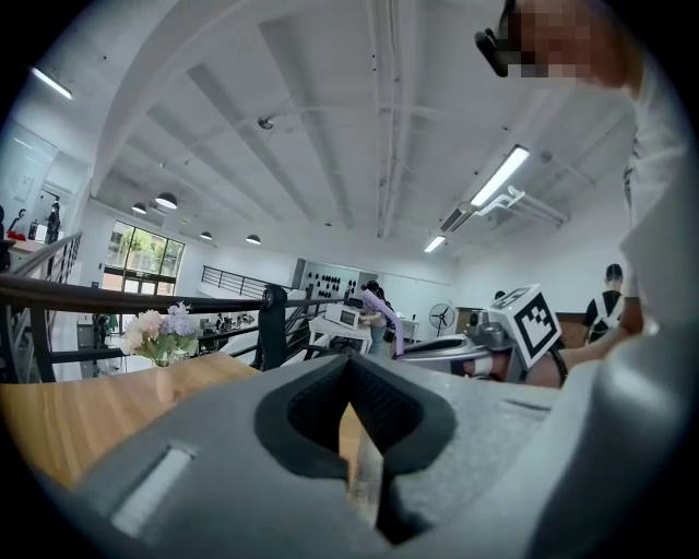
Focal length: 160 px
Operator: Which is nearer to us in this shot, the spot at (x=486, y=254) or the spot at (x=463, y=266)? Tell me briefly.
Robot: Pretty sure it's the spot at (x=486, y=254).
Operator: The spot at (x=391, y=128): less than 1.2 metres from camera? Yes or no?
Robot: No.
Operator: need distance the spot at (x=391, y=128) to the spot at (x=487, y=174)
[meters] Tell me briefly.
Robot: 1.7 metres or so.
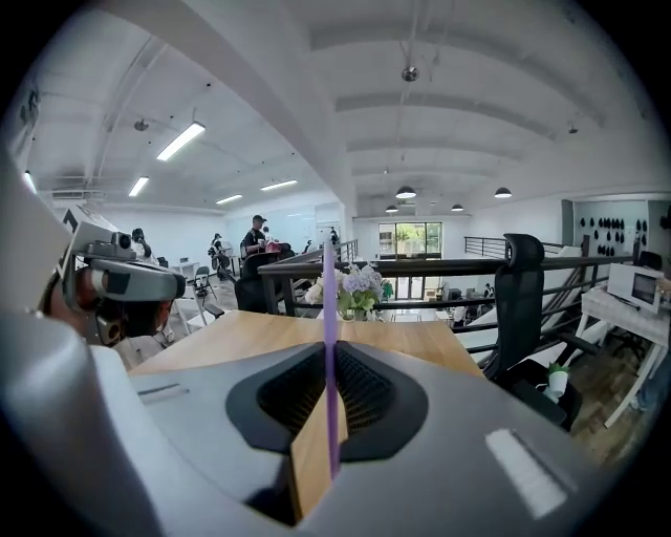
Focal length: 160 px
Operator: Which is nearer to us in this shot, the spot at (x=239, y=348) or the spot at (x=433, y=171)? Tell me briefly.
Robot: Pretty sure it's the spot at (x=239, y=348).
Operator: The spot at (x=309, y=275): less than 0.4 metres from camera? Yes or no?
Robot: No.
Operator: need distance the spot at (x=239, y=348) to the spot at (x=287, y=232)
[meters] Tell me briefly.
Robot: 5.6 metres or so.
